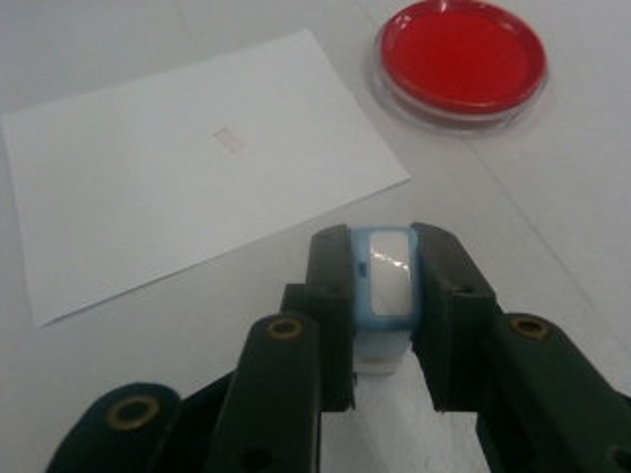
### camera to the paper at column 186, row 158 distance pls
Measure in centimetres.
Roughly 18.1 centimetres from the viewpoint.

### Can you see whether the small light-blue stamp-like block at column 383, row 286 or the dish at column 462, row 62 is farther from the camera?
I think the dish.

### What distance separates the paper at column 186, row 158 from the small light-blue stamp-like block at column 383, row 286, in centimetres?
It comes to 12.6 centimetres.

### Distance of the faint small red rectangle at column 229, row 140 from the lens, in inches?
Close to 7.3 inches.

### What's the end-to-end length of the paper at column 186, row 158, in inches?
It comes to about 5.8 inches.

